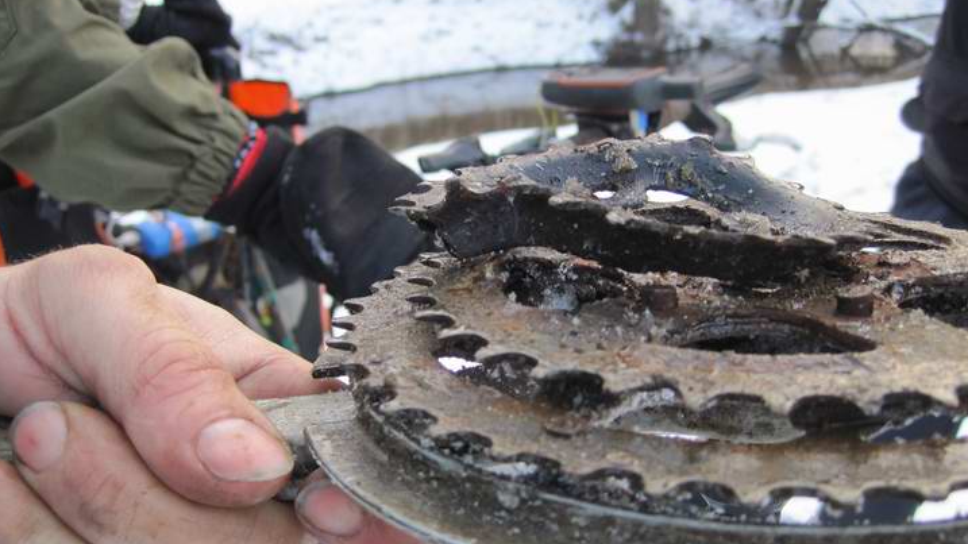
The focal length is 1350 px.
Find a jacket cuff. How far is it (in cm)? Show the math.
Position in the image: (211, 165)
Edge pixels: (184, 212), (240, 112)
Size in the image = sqrt((240 - 184)**2 + (212 - 112)**2) = 115 px
Actual size ~ 9.5 cm
Distance from the camera = focal length * actual size / size in the image = 1350 * 9.5 / 115 = 111.5 cm
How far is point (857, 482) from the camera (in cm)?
84.3
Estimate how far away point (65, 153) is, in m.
1.085
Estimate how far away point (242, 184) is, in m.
1.124
